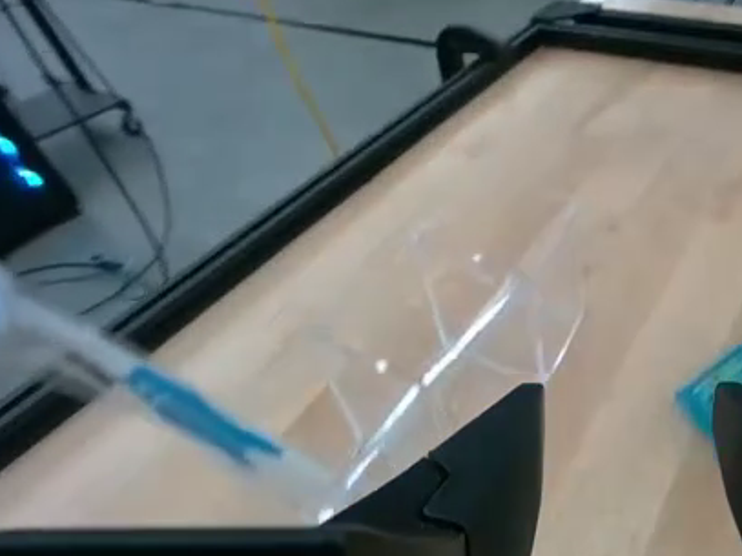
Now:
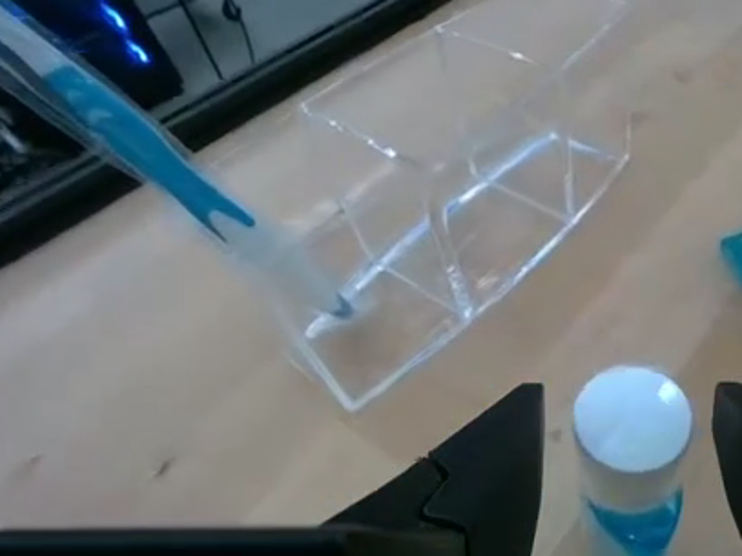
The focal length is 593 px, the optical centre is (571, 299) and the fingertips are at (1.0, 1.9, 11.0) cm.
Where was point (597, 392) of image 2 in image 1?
out of view
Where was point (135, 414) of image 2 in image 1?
out of view
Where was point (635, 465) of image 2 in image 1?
out of view
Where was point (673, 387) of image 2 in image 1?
out of view
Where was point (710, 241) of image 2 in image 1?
[663, 390]
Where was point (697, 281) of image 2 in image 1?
[658, 430]
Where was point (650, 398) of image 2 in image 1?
out of view
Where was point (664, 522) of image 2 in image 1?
out of view
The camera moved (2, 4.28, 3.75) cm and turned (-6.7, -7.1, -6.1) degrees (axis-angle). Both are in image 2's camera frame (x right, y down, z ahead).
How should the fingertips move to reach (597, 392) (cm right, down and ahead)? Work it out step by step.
In image 1: out of view, so can't triangulate
Estimated depth: about 11.1 cm
Right of the camera = (x - centre x) * depth / focal length = (597 - 571) * 11.1 / 593 = 0.5 cm
Down from the camera = (y - centre y) * depth / focal length = (392 - 299) * 11.1 / 593 = 1.7 cm
Offset = (right, down, depth) - fingertips = (0.5, 1.7, 11.1) - (1.0, 1.9, 11.0) = (-0.5, -0.2, 0.1) cm
Would the fingertips close on that exact spot? yes
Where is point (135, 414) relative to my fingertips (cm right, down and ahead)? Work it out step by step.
In image 1: out of view, so can't triangulate
Estimated depth: about 22.3 cm
Right of the camera: about -16.6 cm
Down from the camera: about 4.4 cm
Offset = (right, down, depth) - fingertips = (-16.6, 4.4, 22.3) - (1.0, 1.9, 11.0) = (-17.6, 2.5, 11.3) cm
Would the fingertips close on that exact spot? no
